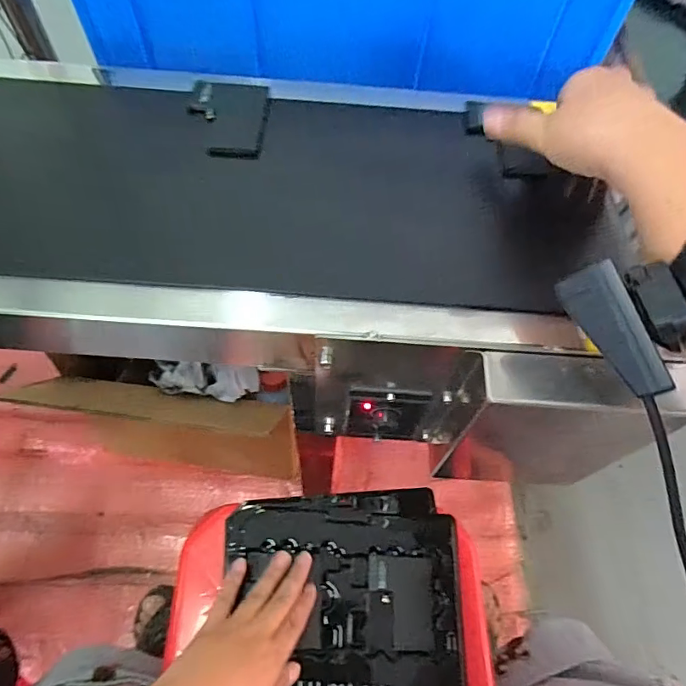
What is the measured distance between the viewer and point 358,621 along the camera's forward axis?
1.413 ft

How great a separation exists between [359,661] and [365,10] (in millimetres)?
640

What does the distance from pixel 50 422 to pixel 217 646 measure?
0.816m

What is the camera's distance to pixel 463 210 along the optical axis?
37.6 cm

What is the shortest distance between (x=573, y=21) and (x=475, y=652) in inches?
24.07

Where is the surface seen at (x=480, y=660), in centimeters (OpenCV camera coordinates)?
(12.8, 29.4, 43.8)

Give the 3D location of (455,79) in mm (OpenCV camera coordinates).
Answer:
(125, -293, 526)

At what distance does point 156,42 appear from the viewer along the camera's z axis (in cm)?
52.8

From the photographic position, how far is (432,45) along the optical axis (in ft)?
1.676

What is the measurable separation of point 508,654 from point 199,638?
15.96 inches

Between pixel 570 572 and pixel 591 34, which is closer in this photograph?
pixel 591 34

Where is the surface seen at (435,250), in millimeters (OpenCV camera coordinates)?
(75, -75, 384)

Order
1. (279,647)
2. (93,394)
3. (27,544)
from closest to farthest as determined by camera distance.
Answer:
(279,647), (93,394), (27,544)

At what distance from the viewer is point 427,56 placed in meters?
0.518

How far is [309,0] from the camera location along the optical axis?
49.8 cm

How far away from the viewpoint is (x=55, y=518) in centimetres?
91.4

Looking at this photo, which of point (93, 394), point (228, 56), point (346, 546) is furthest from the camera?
point (93, 394)

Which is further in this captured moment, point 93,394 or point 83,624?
point 83,624

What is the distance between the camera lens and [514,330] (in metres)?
0.281

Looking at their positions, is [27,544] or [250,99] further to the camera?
[27,544]

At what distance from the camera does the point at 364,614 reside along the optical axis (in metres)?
0.434

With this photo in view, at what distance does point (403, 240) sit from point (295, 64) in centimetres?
29.2

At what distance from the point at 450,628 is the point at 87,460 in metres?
0.837
